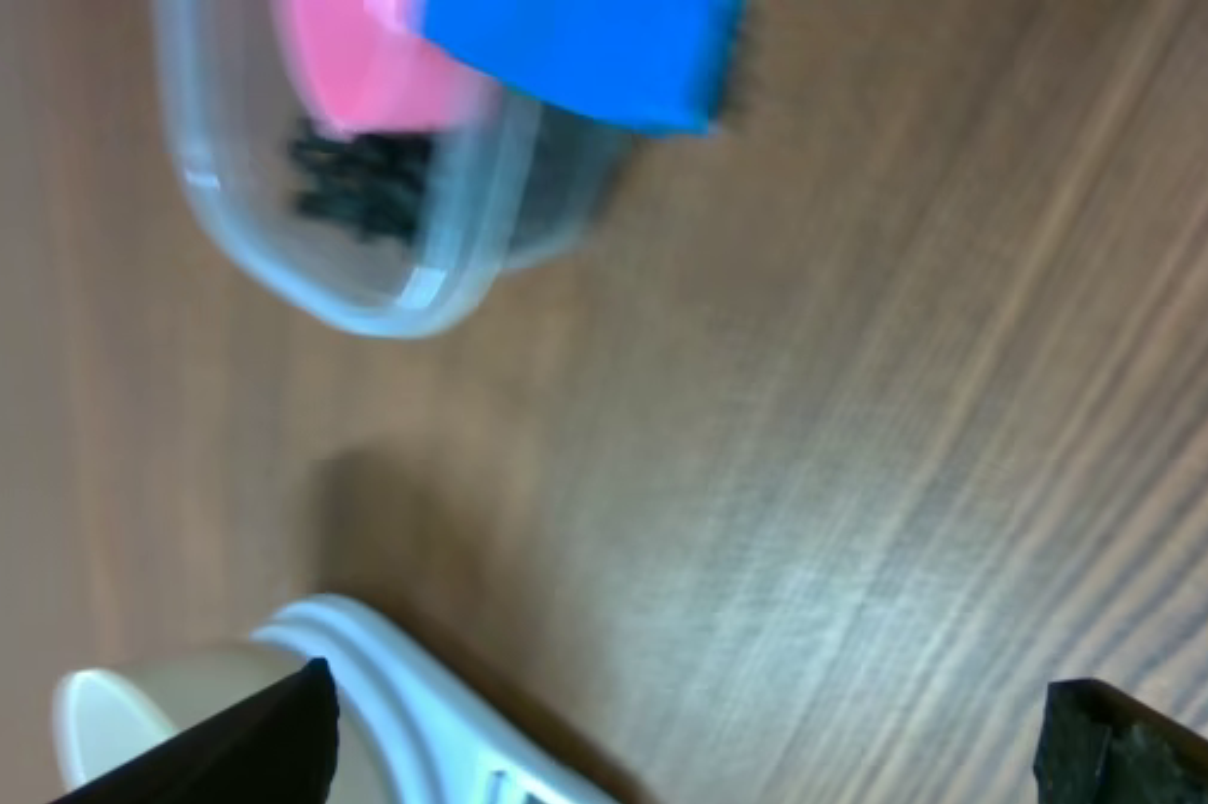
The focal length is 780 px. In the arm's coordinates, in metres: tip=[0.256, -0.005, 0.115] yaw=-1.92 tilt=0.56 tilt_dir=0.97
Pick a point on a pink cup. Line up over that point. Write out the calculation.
Pink cup: at (381, 82)
Spot straight below the gripper: (961, 444)
Error right in the picture ≈ -0.133 m
Error up in the picture ≈ 0.087 m
Picture right, in the arm's axes = (cos(yaw), sin(yaw)) = (cos(-1.92), sin(-1.92)) = (-0.342, -0.940)
Picture up, in the arm's axes = (-sin(yaw), cos(yaw)) = (0.940, -0.342)
Move = error right · picture right + error up · picture up = -0.133 · (-0.342, -0.940) + 0.087 · (0.940, -0.342) = (0.127, 0.095) m
Target = tip + move = (0.256, -0.005) + (0.127, 0.095) = (0.383, 0.090) m
Length of the move = √(0.127² + 0.095²) = 0.159 m
Already lined up (within 0.02 m)? 0.159 ≥ 0.02, so no
